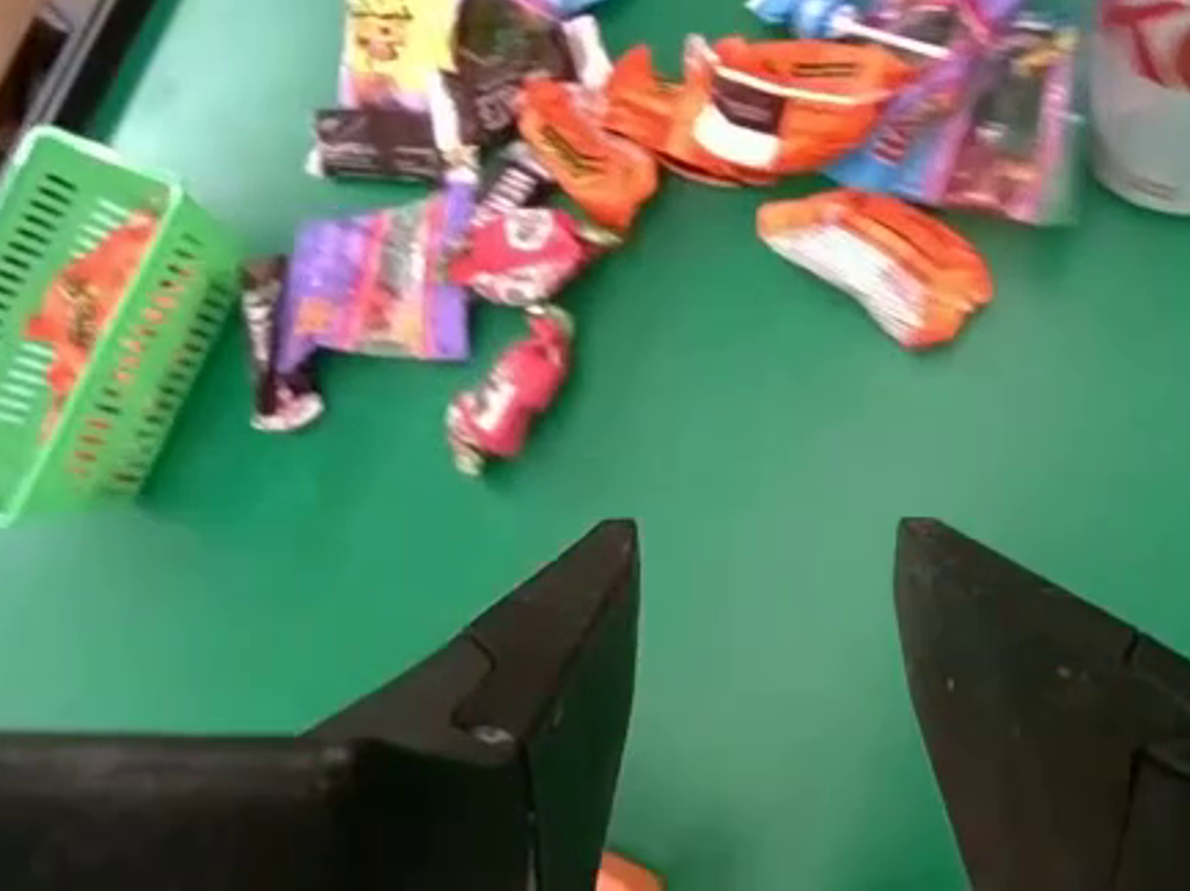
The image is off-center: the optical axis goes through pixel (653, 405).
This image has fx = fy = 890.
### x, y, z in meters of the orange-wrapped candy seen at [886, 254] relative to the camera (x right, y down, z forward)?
(0.072, -0.047, 0.276)

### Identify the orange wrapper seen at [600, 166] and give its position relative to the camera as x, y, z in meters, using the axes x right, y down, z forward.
(-0.019, -0.088, 0.327)

